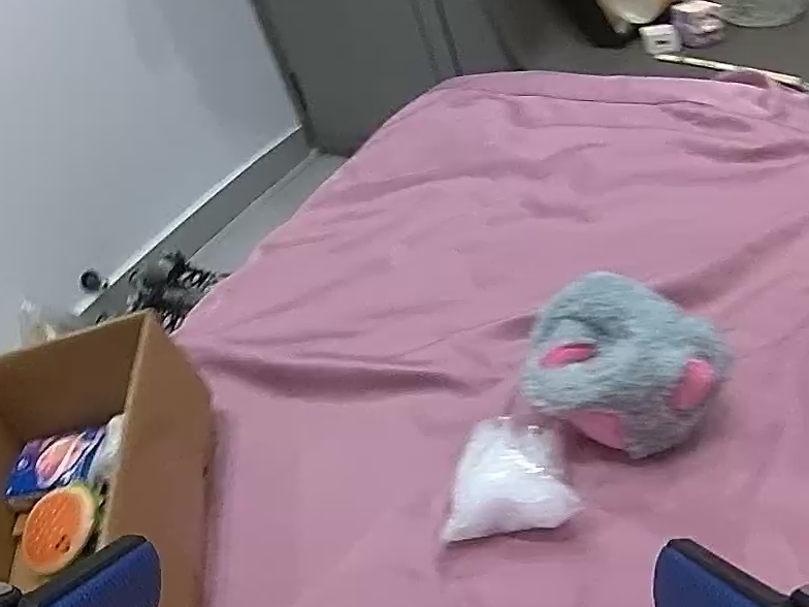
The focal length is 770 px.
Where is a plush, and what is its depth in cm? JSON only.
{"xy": [620, 363], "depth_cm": 33.2}
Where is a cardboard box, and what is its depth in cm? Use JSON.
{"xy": [110, 369], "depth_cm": 46.0}
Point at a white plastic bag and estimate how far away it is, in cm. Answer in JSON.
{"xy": [512, 467], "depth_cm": 35.2}
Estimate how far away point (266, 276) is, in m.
0.595
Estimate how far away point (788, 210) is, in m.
0.450
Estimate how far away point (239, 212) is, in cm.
171.7
